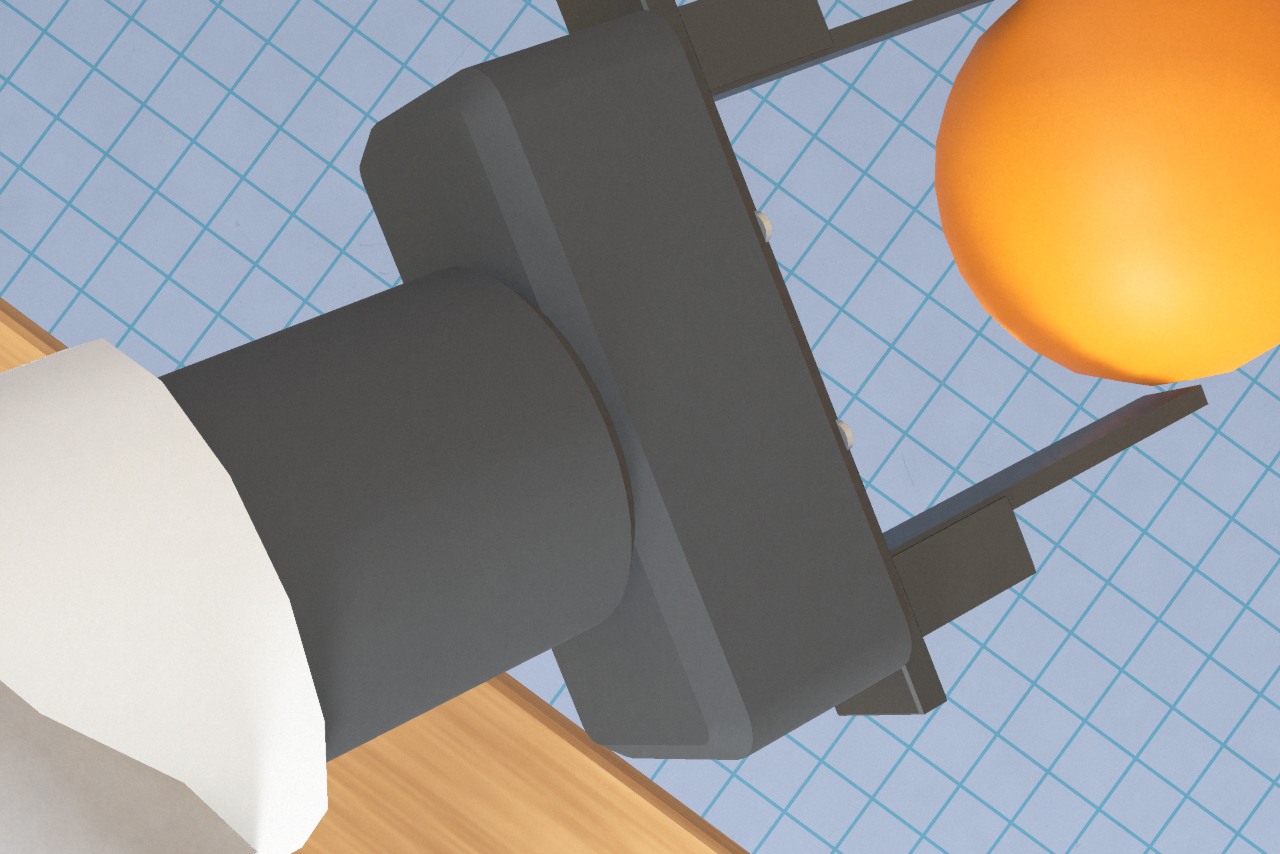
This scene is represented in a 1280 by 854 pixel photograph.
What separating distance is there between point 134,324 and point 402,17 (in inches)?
11.05

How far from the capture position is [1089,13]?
1.159 ft

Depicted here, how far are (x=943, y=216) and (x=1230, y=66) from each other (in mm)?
58

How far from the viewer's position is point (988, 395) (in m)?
1.450

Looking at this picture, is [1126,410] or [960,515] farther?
[1126,410]

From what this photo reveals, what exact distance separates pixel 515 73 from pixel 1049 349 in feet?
0.405

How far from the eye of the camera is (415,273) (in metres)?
0.324

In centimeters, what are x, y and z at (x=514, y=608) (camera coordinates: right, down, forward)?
(-1.7, 2.4, 28.5)

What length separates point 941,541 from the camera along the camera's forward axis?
34.1 cm

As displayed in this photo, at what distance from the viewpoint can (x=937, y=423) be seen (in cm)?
144.9

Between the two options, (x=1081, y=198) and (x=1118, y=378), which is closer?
(x=1081, y=198)

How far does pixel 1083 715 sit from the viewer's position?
1.442 meters

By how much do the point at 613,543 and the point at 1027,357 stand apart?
3.909 ft

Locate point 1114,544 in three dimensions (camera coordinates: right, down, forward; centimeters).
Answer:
(32.4, 8.0, 144.6)

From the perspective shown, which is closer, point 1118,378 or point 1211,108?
point 1211,108

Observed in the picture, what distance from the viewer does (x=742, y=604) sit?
0.303m

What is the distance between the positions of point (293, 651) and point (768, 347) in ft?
0.299

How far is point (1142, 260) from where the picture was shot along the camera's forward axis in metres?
0.347

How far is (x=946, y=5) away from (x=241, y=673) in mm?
176

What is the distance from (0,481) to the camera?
24.7 centimetres

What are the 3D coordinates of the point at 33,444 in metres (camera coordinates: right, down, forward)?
(-0.072, 0.002, 0.251)
